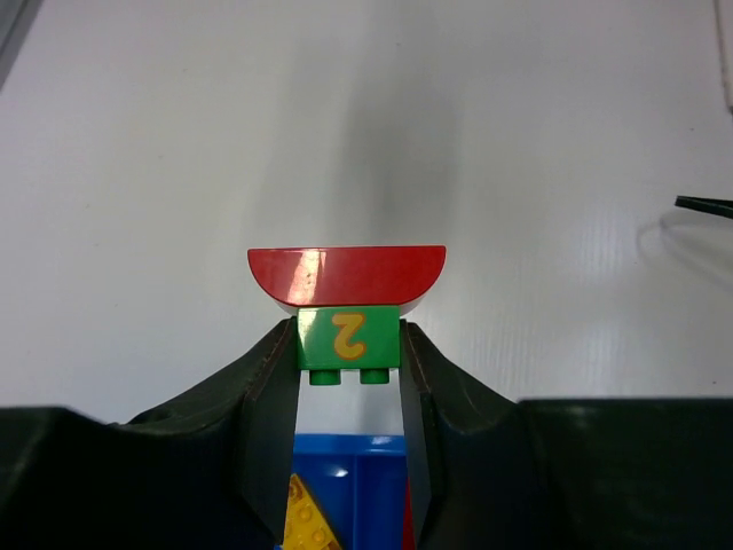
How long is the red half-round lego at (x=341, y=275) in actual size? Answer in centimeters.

6 centimeters

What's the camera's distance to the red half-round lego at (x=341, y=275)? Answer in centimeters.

14 centimeters

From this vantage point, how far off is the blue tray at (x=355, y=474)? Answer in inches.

12 inches

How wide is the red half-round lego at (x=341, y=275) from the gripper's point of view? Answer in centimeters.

2 centimeters

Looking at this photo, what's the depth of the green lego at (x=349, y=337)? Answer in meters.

0.14 meters

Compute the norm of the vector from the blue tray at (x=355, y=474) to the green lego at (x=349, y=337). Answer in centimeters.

20 centimeters

